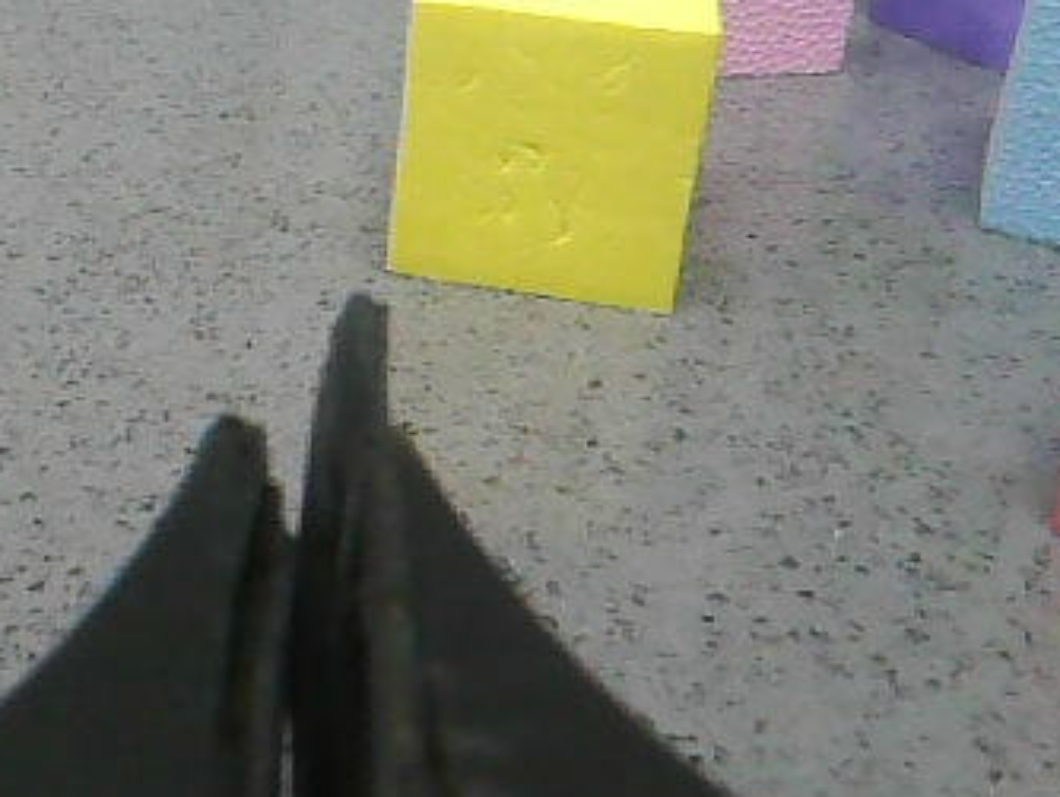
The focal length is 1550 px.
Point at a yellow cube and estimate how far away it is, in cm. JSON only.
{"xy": [563, 52], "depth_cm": 30.6}
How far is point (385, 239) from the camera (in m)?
0.348
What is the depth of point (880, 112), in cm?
43.7
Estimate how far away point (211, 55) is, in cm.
44.8
